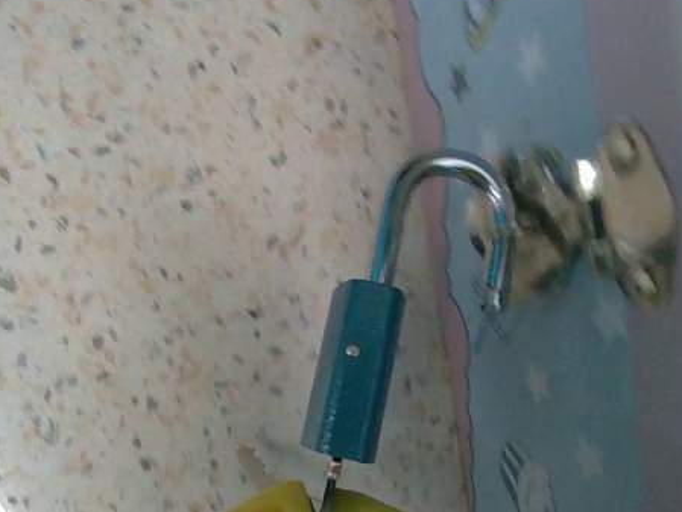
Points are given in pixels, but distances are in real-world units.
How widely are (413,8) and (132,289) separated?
82 mm

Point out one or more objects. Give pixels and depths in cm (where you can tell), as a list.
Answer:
- silver shackle (441, 164): 8.8 cm
- key (331, 479): 8.4 cm
- pale blue cartoon tin (600, 430)
- metal hasp (580, 218)
- padlock (353, 369): 7.9 cm

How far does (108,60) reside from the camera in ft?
0.383

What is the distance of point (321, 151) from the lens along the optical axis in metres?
0.128

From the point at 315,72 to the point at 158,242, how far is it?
48 mm

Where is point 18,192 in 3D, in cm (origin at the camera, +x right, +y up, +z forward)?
(-6.2, 1.2, 11.2)

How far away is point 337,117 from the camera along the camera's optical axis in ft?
0.424

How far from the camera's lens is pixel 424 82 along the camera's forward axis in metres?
0.127

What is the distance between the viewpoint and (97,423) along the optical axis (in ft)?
0.379

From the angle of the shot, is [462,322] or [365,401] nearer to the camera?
[365,401]

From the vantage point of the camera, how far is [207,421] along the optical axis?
12.1 cm

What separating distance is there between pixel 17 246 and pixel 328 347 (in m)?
0.069

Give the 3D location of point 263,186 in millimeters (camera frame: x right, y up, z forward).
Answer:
(-16, 14, 125)

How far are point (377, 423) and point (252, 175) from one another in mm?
64

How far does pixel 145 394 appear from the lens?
118 mm

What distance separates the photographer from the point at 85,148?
0.379 ft
